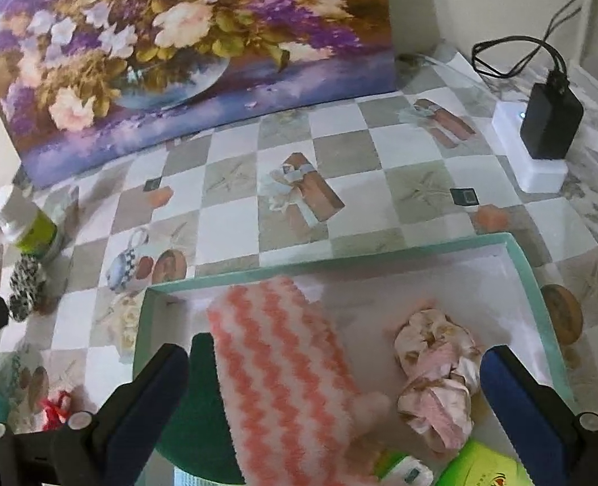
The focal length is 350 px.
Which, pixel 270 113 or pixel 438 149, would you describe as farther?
pixel 270 113

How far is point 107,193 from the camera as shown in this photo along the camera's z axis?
0.41 metres

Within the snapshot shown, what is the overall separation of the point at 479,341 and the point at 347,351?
9.4 cm

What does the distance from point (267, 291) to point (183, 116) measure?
322 millimetres

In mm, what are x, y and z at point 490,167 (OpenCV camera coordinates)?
(188, -76, 302)

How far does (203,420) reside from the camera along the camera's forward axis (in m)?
0.18

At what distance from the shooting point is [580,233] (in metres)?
0.24

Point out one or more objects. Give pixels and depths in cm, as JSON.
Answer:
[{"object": "pale floral scrunchie", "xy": [433, 377], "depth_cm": 17.7}, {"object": "dark green sponge", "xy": [198, 411], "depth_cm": 19.0}]

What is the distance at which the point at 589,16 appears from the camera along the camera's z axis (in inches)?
12.58

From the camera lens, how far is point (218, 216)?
13.10 inches

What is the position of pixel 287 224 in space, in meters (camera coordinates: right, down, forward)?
(-0.010, -0.016, 0.308)

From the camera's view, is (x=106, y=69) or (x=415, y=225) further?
(x=106, y=69)

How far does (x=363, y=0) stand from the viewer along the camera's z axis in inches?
12.80

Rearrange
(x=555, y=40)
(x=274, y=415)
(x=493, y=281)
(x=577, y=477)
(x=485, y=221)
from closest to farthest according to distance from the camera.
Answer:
(x=577, y=477) < (x=274, y=415) < (x=493, y=281) < (x=485, y=221) < (x=555, y=40)

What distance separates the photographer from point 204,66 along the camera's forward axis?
1.229 feet

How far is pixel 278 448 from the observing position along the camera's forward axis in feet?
0.45

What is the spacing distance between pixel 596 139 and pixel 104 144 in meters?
0.66

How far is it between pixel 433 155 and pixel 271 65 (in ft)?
0.72
